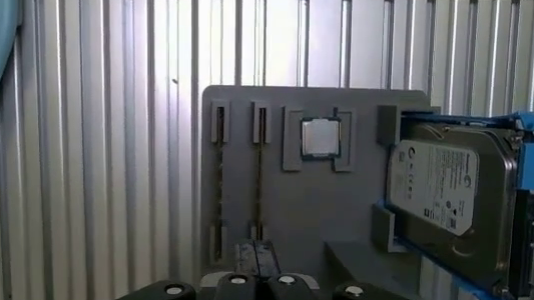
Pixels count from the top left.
The photo shows the hard drive @ (449, 189), relative to the ram @ (260, 184), on the right.
Along the image's vertical axis, the ram @ (260, 184) is displaced from the processor chip @ (321, 138) in this direction: down.
Horizontally in the image, the processor chip @ (321, 138) is, relative to the hard drive @ (449, 189), to the left.
Along the image's vertical axis, the hard drive @ (449, 189) is displaced from the processor chip @ (321, 138) in this direction: down.
